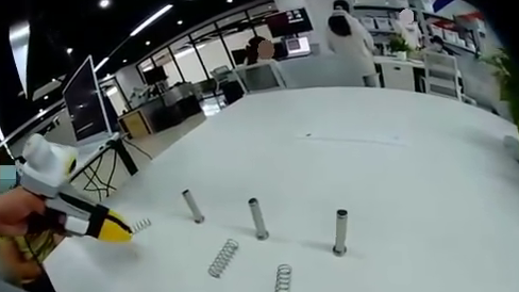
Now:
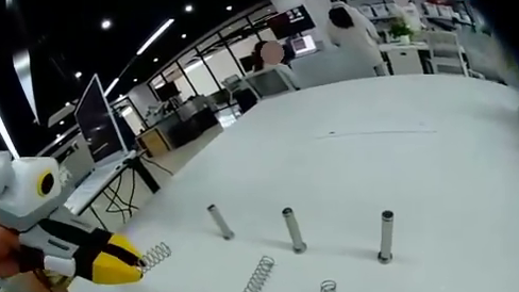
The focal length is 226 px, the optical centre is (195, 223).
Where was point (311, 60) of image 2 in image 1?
[302, 61]
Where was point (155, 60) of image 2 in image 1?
[147, 43]
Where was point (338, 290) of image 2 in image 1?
[293, 274]
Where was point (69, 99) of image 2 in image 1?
[56, 75]
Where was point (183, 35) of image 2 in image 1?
[179, 22]
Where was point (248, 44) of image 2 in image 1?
[242, 37]
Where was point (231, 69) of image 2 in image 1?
[221, 60]
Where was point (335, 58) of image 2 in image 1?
[328, 62]
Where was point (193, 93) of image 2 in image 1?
[180, 79]
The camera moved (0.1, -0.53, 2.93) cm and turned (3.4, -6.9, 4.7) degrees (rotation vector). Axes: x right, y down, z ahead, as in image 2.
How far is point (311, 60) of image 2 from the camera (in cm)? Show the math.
Same point in image 1: (302, 61)
Lens distortion: too large to triangulate
Estimated depth ≈ 80.7 cm
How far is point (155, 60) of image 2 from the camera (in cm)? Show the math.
Same point in image 1: (147, 43)
Lens distortion: too large to triangulate
Estimated depth ≈ 480.1 cm
